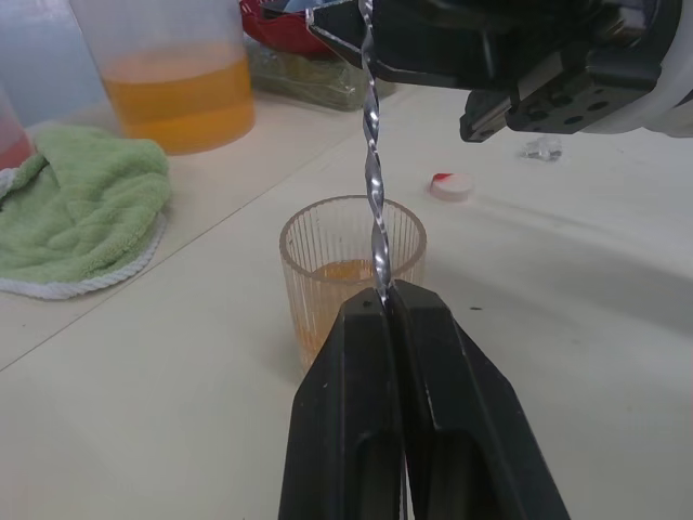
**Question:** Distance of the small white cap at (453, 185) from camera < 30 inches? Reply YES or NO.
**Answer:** YES

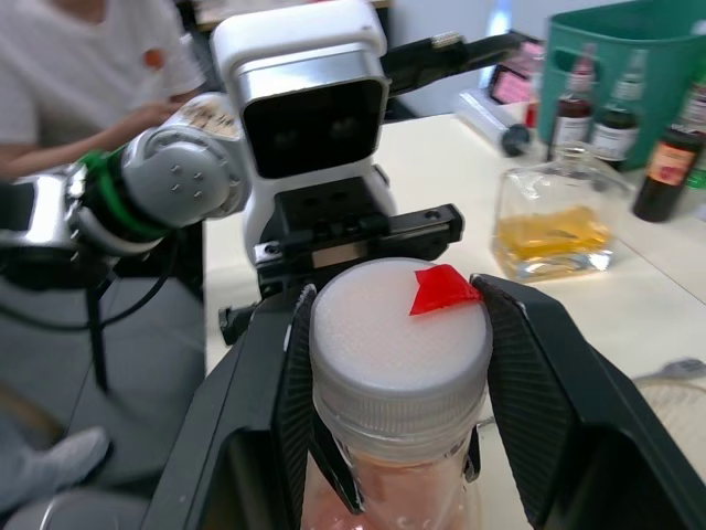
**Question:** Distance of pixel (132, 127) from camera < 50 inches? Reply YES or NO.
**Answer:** YES

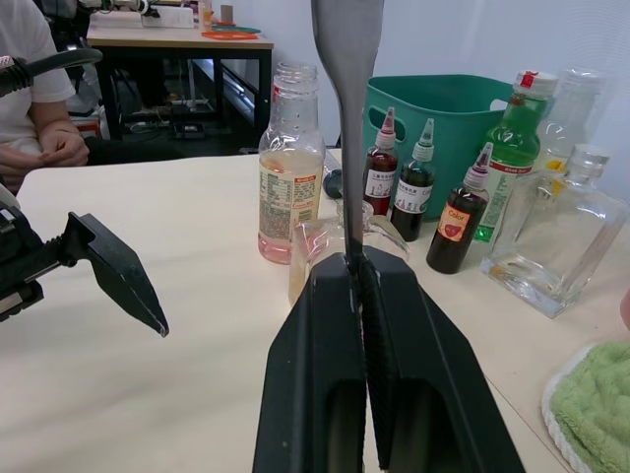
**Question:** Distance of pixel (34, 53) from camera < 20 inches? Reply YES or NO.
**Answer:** NO

